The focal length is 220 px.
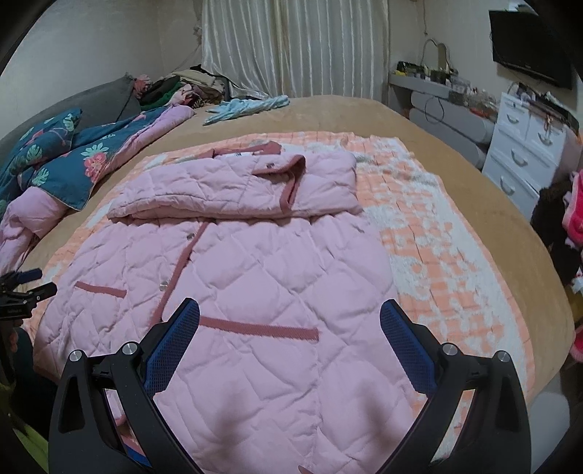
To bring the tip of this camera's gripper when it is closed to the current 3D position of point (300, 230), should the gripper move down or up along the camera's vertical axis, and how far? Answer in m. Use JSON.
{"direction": "up", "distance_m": 0.050}

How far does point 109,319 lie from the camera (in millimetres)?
203

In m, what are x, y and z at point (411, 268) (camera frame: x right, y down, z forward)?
(0.168, 0.041, 0.275)

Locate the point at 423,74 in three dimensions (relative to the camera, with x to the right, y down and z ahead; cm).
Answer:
(159.5, -197.4, 175.8)

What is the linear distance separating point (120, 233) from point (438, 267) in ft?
1.82

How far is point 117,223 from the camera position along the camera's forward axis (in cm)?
37.4

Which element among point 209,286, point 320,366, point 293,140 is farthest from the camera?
point 293,140

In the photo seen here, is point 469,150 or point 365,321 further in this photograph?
point 469,150

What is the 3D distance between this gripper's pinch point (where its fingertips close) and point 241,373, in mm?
98

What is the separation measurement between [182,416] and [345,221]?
0.31 meters

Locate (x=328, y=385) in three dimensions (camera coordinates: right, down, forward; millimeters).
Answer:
(32, 122, 155)

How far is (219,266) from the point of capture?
274 mm

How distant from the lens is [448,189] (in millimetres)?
421

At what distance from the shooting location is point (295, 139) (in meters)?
0.65

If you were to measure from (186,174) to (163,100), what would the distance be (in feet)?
6.34

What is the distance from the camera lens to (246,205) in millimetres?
336

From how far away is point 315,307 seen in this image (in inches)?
8.60

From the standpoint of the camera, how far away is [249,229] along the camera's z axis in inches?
12.92

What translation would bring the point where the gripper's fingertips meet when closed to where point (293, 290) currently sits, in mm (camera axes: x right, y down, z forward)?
(3, 19, 111)

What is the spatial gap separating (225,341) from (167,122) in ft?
4.67

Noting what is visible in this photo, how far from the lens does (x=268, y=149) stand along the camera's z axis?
1.781 feet

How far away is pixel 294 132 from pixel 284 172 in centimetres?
38.2

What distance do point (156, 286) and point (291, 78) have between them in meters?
2.81

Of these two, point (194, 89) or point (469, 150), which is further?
point (194, 89)

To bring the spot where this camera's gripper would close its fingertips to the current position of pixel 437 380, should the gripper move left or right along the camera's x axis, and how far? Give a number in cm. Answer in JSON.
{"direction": "right", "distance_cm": 4.9}

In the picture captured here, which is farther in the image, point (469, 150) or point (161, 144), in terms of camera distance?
point (469, 150)

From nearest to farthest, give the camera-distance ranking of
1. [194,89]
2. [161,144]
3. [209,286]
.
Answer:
1. [209,286]
2. [161,144]
3. [194,89]
